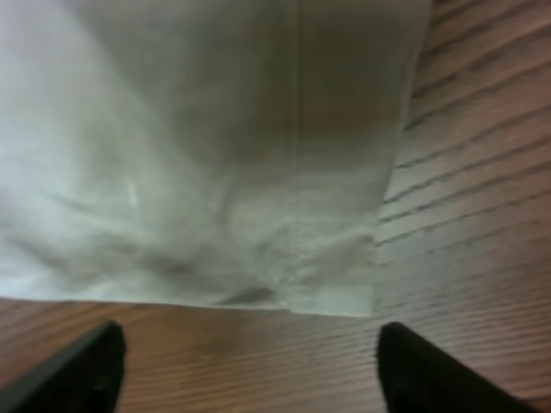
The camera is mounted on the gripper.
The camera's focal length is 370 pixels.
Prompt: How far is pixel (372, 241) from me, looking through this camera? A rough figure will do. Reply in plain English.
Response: Looking through the camera, pixel (372, 241) is about 136 mm away.

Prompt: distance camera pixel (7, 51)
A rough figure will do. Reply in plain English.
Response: In camera coordinates, pixel (7, 51) has a depth of 108 mm.

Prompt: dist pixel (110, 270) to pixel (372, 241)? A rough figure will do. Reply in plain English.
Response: The 3D distance between pixel (110, 270) and pixel (372, 241) comes to 102 mm.

